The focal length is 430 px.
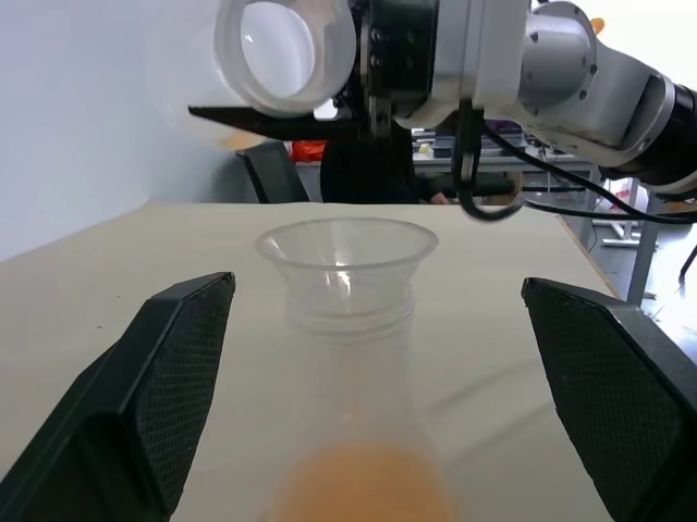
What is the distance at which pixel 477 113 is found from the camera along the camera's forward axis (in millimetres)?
172

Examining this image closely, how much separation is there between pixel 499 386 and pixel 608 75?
20.1 centimetres

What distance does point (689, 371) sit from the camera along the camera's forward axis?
0.202 feet

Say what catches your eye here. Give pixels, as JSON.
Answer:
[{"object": "funnel", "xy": [345, 249]}]

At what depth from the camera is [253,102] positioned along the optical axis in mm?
184

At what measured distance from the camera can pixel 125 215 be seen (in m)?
0.782

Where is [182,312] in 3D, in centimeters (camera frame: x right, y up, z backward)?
(-2.8, -0.9, -7.2)

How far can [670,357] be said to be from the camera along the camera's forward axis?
0.208 ft

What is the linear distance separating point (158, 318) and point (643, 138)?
277mm

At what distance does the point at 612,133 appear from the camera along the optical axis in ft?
0.802

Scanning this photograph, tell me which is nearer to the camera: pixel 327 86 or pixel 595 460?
pixel 595 460

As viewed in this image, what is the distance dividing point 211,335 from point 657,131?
273 mm

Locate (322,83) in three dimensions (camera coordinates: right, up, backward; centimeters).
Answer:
(-1.1, 7.7, -18.3)

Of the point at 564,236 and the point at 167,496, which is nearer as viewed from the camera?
the point at 167,496

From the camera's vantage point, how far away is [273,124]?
0.628 ft

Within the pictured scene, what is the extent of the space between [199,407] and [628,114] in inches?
10.71

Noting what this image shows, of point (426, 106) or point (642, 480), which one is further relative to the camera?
point (426, 106)

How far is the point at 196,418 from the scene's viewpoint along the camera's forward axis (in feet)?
0.249
